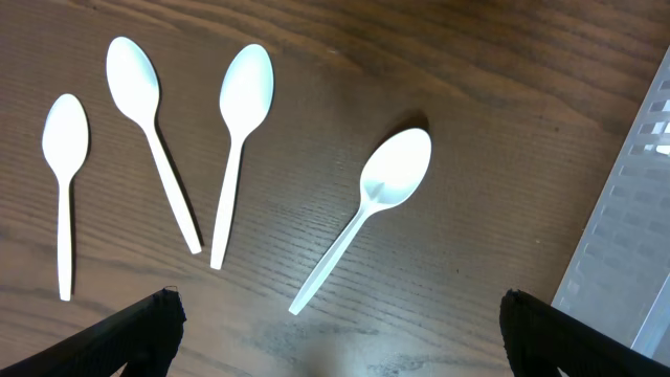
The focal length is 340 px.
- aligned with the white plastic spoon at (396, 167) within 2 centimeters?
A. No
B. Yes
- A
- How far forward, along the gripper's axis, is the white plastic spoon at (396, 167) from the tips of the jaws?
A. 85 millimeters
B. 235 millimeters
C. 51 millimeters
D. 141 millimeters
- D
